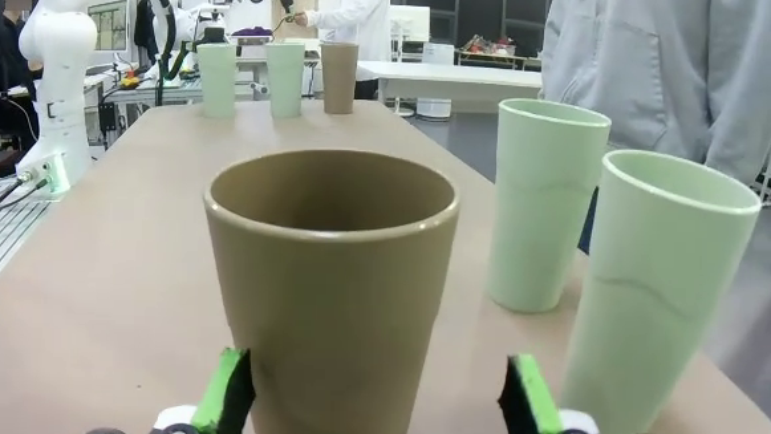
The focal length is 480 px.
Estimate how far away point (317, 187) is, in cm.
17.3
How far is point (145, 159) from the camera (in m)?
0.79
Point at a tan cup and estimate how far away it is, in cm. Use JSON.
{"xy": [333, 239], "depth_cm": 10.8}
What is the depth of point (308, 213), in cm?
17.6
